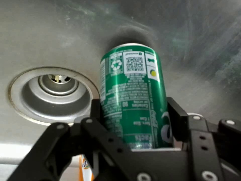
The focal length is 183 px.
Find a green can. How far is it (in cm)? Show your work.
Location: (134, 93)
Edge pixels: (100, 103), (165, 92)
Size in the image = √((165 - 100)² + (103 - 92)²) = 66 px
True size ≈ 5.2 cm
Distance from the camera = focal length × true size / size in the image = 183 × 5.2 / 66 = 14.4 cm
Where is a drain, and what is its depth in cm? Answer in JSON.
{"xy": [56, 95], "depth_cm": 28.3}
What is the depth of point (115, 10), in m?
0.15
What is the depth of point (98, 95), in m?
0.24
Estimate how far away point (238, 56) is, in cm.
17.8
